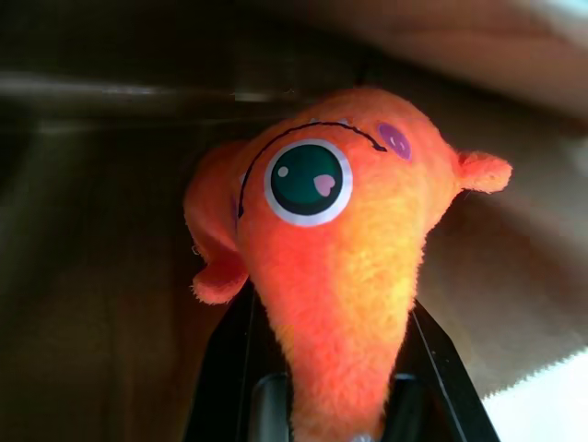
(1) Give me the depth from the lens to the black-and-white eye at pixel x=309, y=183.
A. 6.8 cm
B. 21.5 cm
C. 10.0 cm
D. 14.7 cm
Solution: A.
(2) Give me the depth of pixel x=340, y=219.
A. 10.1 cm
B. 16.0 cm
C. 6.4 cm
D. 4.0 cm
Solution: C.
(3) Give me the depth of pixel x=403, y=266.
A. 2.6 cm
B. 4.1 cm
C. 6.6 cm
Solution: C.
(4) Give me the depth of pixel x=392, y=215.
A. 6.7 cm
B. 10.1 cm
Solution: A.
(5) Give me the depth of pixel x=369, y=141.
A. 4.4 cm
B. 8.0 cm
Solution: B.
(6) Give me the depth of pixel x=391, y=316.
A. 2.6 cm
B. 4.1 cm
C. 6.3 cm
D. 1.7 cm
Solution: C.
